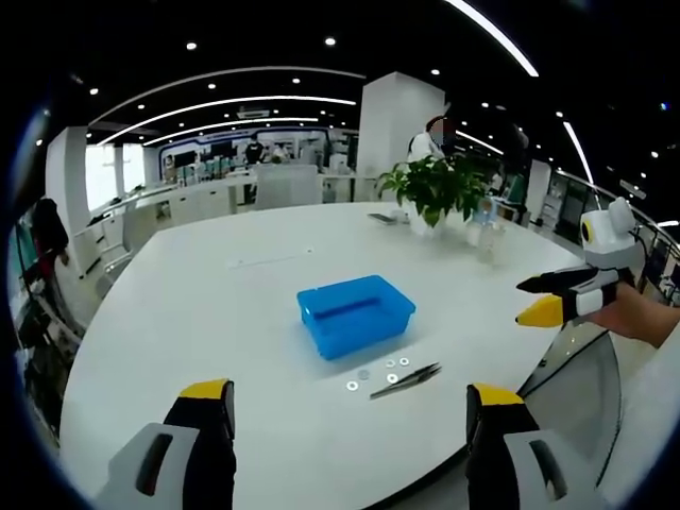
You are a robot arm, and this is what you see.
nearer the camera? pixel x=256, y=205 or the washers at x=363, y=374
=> washers at x=363, y=374
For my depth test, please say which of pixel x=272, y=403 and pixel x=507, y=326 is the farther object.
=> pixel x=507, y=326
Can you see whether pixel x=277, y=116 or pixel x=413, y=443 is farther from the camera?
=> pixel x=277, y=116
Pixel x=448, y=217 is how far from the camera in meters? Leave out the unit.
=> 1.131
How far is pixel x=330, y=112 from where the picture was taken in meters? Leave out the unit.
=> 3.994
